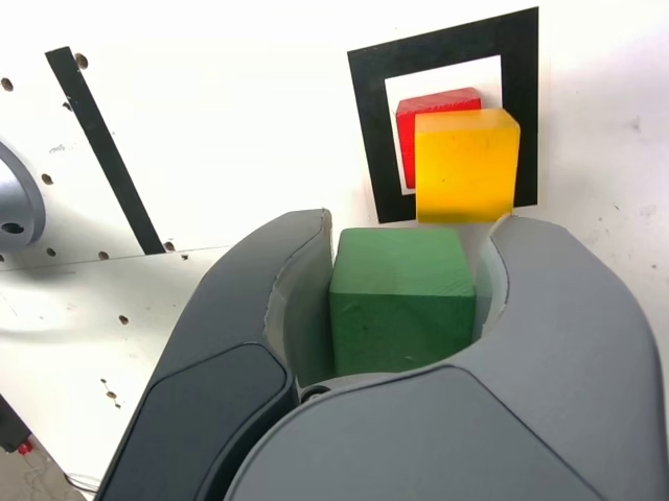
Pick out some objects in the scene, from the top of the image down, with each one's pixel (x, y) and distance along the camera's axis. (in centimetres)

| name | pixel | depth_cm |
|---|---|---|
| red block | [466, 98] | 19.7 |
| yellow block | [466, 161] | 16.0 |

